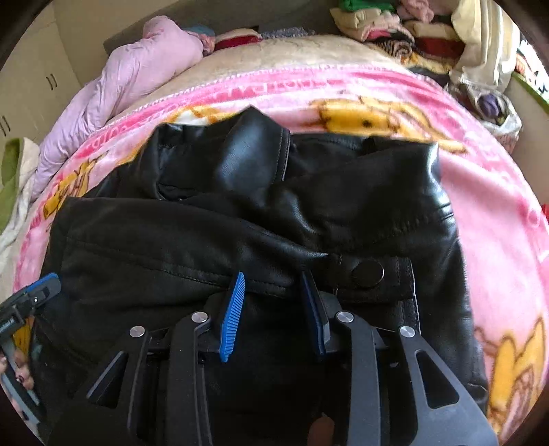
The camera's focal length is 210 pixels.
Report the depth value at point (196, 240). 11.3 centimeters, roughly.
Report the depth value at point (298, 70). 39.5 centimeters, roughly.
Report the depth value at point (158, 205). 12.8 centimeters, roughly.
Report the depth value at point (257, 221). 11.9 centimeters, roughly.
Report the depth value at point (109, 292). 10.5 centimeters, roughly.
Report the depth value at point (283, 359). 8.8 centimeters, roughly.
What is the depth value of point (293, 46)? Its depth is about 71.8 centimeters.
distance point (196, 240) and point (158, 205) Close to 4.4 centimeters.
